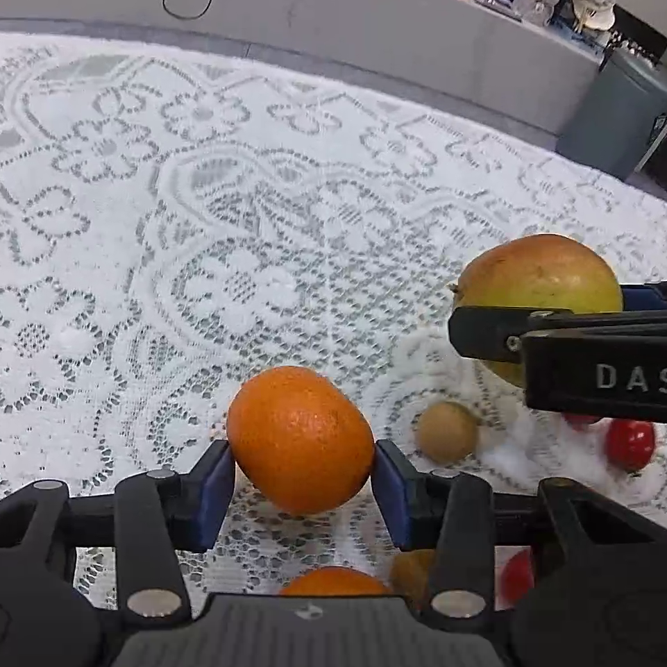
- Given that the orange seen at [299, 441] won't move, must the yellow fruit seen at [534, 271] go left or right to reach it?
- Left
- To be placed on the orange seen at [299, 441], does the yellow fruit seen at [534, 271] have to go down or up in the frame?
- Down
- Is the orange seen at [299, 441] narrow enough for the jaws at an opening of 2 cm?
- Nope
